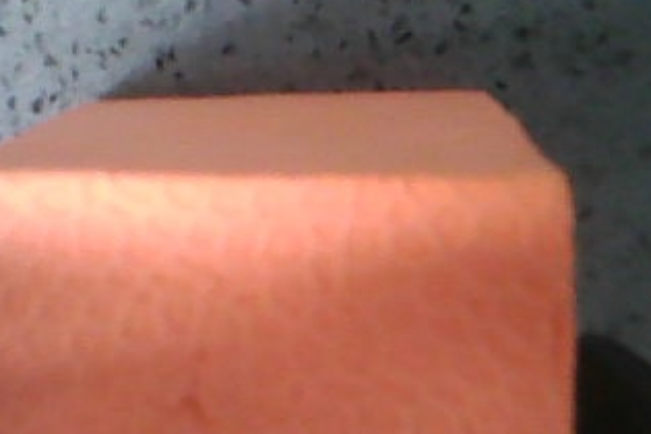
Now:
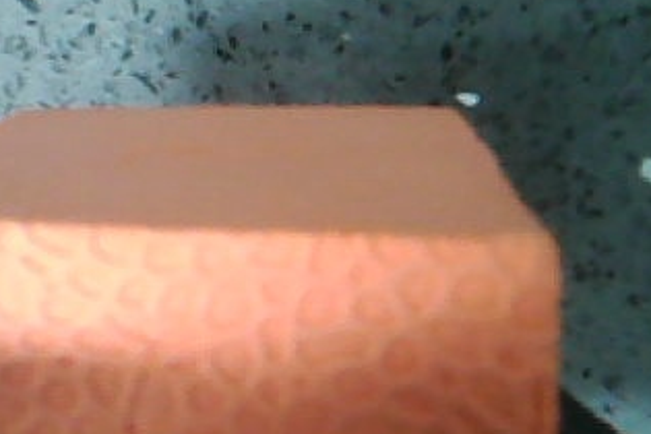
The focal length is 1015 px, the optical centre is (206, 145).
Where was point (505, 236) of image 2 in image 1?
moved
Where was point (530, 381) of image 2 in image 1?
moved
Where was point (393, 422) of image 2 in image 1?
moved
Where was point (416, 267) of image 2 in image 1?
moved
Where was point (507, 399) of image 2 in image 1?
moved
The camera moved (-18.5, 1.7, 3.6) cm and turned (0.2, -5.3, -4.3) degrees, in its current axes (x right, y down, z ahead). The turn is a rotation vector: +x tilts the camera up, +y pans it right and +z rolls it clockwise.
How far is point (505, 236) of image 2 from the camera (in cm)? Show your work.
In image 1: it moved, so can't triangulate
Depth ≈ 7.7 cm
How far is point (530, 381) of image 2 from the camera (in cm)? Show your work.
In image 1: it moved, so can't triangulate
Depth ≈ 7.8 cm
